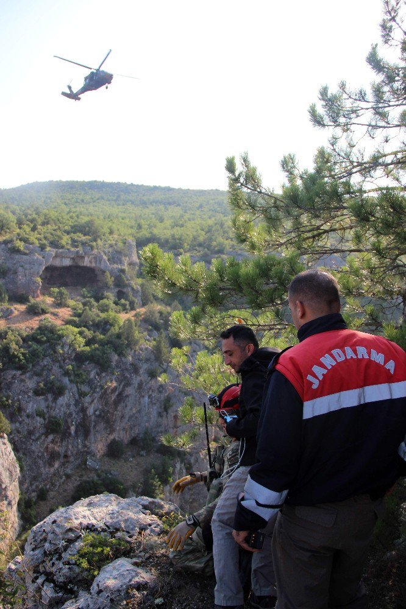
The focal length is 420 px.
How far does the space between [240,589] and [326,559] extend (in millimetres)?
839

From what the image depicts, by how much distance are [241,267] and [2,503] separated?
1602 cm

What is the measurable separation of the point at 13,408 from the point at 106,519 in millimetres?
20603

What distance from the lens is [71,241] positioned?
35.7 metres

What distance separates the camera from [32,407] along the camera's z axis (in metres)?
22.3

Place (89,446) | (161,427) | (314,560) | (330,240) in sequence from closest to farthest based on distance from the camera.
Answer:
1. (314,560)
2. (330,240)
3. (89,446)
4. (161,427)

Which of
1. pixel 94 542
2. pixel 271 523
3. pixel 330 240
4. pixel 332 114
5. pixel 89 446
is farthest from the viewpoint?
pixel 89 446

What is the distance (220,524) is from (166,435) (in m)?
3.22

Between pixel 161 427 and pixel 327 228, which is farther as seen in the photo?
pixel 161 427

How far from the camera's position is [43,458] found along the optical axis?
70.4 feet

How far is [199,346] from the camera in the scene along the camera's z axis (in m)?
30.2

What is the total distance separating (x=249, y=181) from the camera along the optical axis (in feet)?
17.3

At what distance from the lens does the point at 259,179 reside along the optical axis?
17.4 ft

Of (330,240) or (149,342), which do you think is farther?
(149,342)

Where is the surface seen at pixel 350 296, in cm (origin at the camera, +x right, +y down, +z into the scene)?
(144, -7, 412)

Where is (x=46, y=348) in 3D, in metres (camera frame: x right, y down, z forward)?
(-9.30, 2.59, 25.09)

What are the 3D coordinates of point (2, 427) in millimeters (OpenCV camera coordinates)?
(-8726, 5353, 18391)

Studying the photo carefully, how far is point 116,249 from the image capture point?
37781mm

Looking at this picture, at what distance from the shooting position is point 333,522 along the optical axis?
56.7 inches

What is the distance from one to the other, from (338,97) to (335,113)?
0.17 metres

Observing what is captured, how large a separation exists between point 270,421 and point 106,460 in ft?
84.5

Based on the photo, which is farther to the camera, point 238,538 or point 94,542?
point 94,542

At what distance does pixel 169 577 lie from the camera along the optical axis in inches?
106
